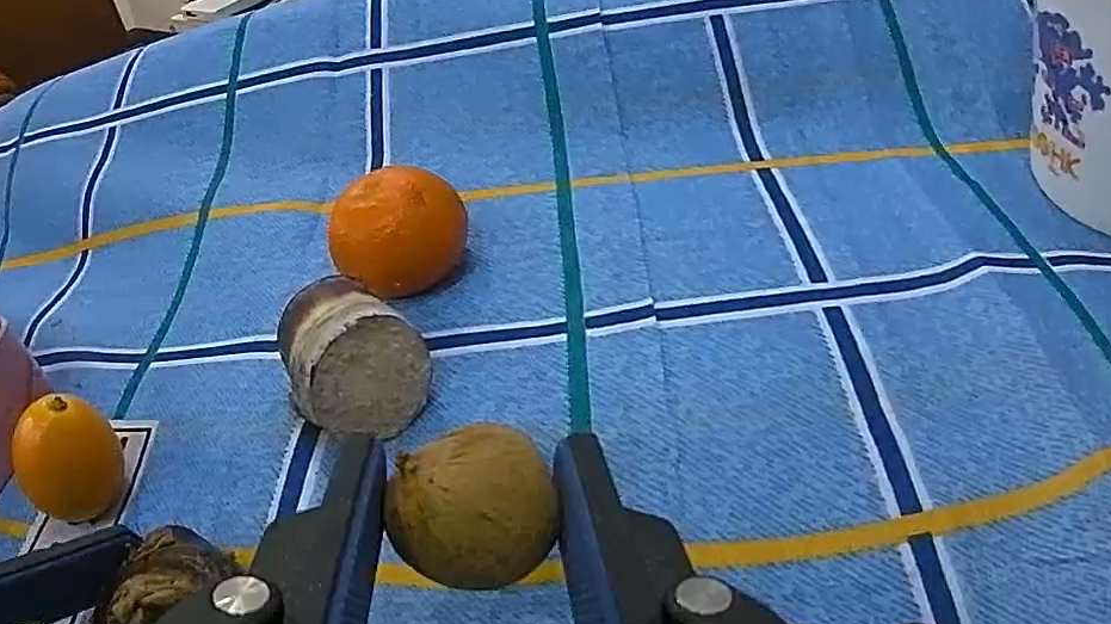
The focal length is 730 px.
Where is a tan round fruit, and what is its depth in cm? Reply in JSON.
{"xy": [470, 508], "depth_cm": 10.5}
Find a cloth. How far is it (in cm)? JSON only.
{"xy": [822, 341], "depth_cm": 18.2}
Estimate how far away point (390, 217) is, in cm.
23.5
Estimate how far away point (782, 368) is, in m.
0.180
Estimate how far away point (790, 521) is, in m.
0.146
